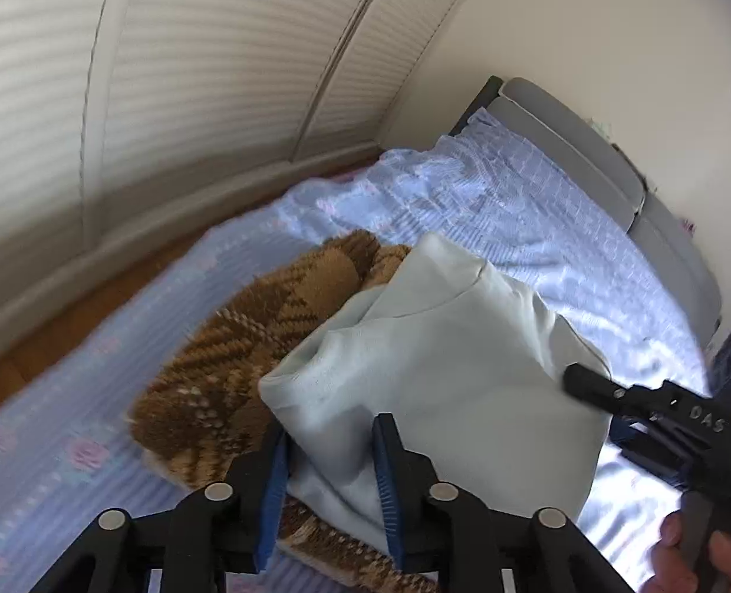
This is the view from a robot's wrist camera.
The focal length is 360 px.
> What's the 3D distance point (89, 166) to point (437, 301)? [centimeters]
72.8 cm
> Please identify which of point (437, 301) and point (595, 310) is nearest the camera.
point (437, 301)
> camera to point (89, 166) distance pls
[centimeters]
53.3 cm
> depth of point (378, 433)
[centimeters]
10.4 cm
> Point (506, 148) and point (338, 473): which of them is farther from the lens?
point (506, 148)
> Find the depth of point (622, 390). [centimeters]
15.2 cm
